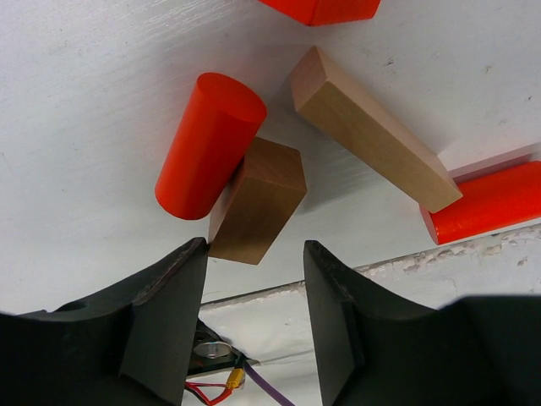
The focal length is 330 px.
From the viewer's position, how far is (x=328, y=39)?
0.337 feet

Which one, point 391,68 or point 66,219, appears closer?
point 391,68

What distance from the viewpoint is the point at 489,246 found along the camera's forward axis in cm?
19.2

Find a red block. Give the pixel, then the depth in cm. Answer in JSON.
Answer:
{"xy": [495, 203], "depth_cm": 13.7}

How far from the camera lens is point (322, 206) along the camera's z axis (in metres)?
0.159

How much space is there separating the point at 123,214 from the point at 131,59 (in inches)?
2.98

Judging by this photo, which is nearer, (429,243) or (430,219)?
(430,219)

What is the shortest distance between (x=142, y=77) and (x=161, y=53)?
0.011 m

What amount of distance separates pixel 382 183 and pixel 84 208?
0.448 ft

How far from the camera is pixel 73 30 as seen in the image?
0.319 ft

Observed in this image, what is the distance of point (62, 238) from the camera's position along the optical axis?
0.165 meters

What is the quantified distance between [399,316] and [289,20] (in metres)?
0.087

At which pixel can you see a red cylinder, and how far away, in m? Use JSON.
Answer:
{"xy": [210, 145], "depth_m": 0.104}

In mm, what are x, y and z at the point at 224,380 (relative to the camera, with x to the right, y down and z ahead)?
(-43, 174, 332)

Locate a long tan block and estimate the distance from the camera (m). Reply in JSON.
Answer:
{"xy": [372, 128], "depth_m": 0.099}

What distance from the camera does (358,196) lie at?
0.508 ft

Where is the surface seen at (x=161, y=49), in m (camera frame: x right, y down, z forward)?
(-0.033, -0.050, 0.102)

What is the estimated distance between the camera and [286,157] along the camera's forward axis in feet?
0.415

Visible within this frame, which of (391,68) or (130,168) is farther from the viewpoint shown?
(130,168)

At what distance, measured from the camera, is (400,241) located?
7.17 inches

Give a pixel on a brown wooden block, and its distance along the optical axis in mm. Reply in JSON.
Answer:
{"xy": [259, 202], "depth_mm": 121}
